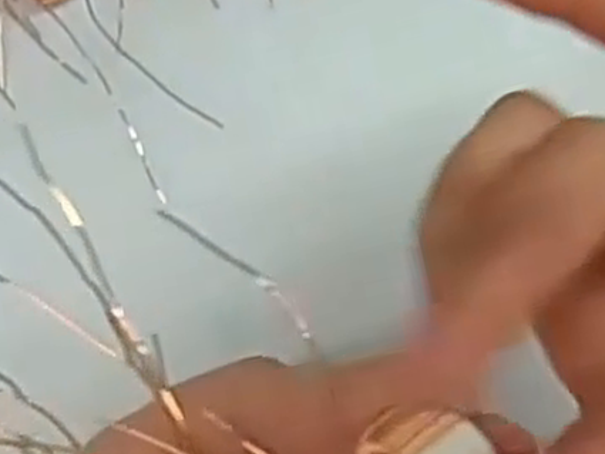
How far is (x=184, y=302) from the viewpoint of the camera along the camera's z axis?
0.310m

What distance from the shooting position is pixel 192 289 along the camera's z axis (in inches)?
12.26

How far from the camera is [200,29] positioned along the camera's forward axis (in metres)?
0.325

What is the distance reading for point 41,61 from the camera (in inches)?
12.86

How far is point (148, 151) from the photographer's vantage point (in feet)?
1.038
